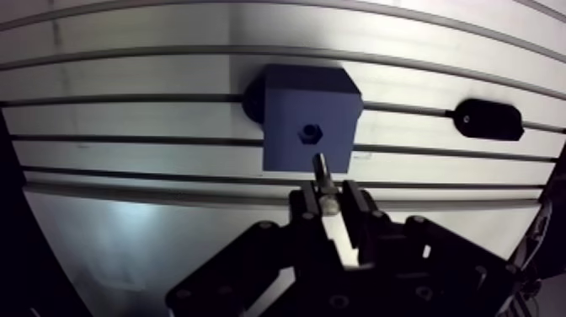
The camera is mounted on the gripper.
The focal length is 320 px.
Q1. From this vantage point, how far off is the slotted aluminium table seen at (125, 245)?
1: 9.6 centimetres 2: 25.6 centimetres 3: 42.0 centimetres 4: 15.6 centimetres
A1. 3

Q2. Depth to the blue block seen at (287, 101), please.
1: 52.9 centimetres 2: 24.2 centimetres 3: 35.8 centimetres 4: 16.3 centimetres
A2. 2

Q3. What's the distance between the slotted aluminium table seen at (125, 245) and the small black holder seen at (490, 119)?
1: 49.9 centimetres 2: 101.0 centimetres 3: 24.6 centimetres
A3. 1

